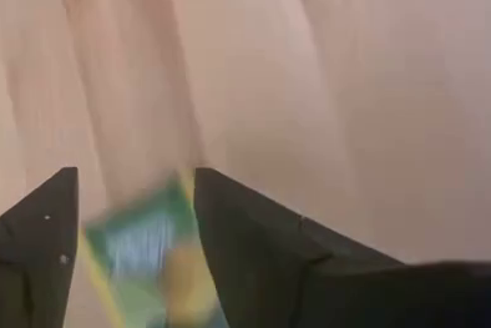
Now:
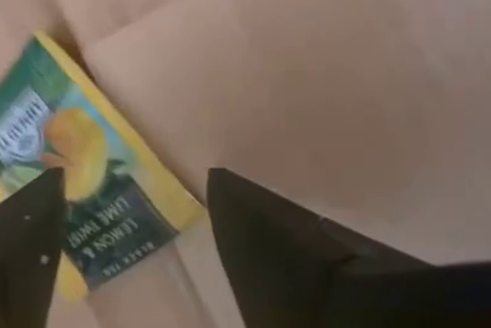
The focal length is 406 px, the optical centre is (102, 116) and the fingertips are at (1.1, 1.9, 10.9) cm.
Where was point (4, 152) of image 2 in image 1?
[121, 265]
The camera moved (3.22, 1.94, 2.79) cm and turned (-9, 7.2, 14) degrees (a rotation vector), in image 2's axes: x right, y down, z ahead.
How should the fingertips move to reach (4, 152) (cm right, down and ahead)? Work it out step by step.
In image 1: (121, 265)
Lens distortion: small
Without the rotation = (121, 265) rotated by (9, -7.2, -14) degrees = (97, 194)
Disparity in x = 97 − 4 = 93 px
Pixels from centre = 97 − 102 = -5 px
Depth = (focal length × move right − pixels from centre × move ahead) / disparity = (406 × 3.22 − (-5) × 2.79) / 93 = (1307.32 − (-13.95)) / 93 = 1321.27 / 93 = 14.2 cm
Right of the camera = (x − centre x) × depth / focal length = (4 − 102) × 14.2 / 406 = -3.4 cm
Down from the camera = (y − centre y) × depth / focal length = (152 − 116) × 14.2 / 406 = 1.3 cm
From the fingertips = (right, down, depth) − fingertips = (-3.4, 1.3, 14.2) − (1.1, 1.9, 10.9) = (-4.5, -0.6, 3.3) cm
Between the fingers? no
